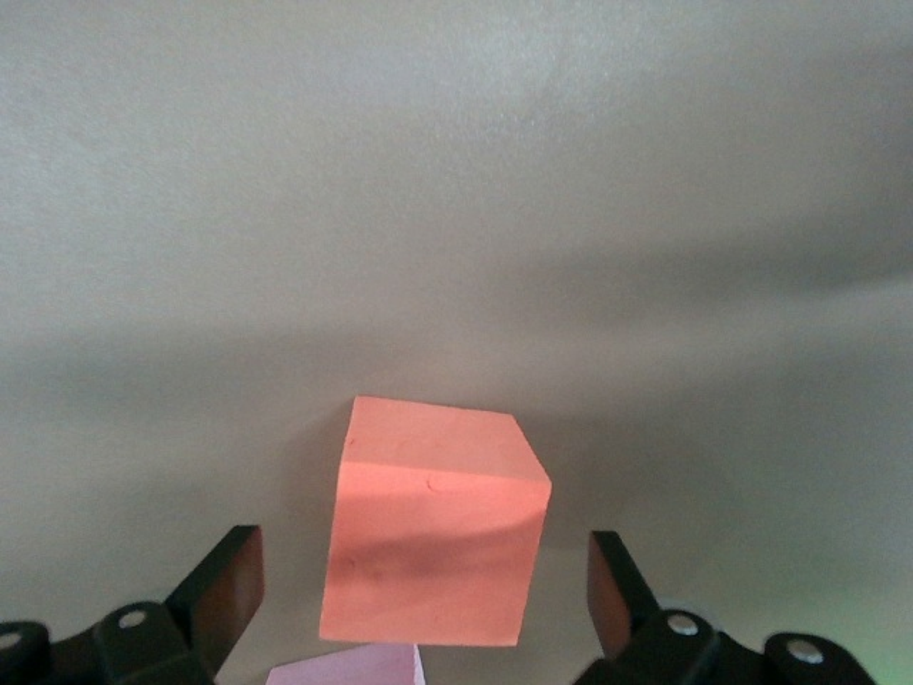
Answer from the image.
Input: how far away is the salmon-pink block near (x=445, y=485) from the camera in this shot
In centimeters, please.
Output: Maybe 15.8 cm.
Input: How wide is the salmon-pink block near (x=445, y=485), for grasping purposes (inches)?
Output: 2.4 in
